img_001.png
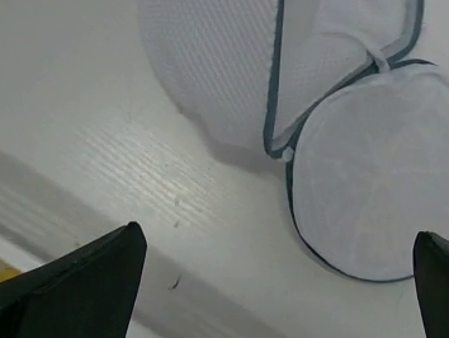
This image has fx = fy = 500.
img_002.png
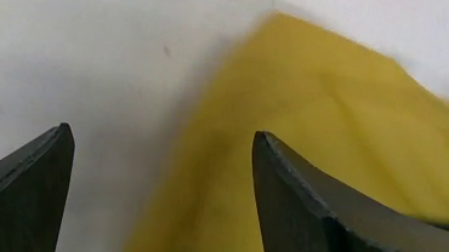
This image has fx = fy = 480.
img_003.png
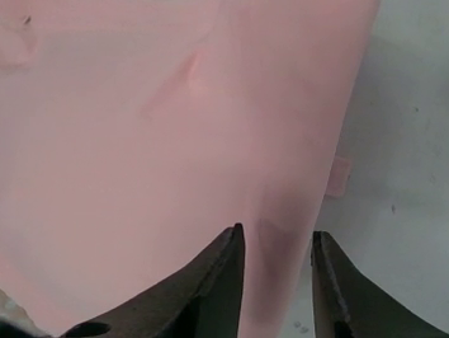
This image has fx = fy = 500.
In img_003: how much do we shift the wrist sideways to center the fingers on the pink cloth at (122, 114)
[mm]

Best guess: 72 millimeters left.

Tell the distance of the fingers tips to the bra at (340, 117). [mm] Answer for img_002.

I estimate 136 millimeters.

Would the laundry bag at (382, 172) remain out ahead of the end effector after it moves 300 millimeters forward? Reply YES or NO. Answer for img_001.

NO

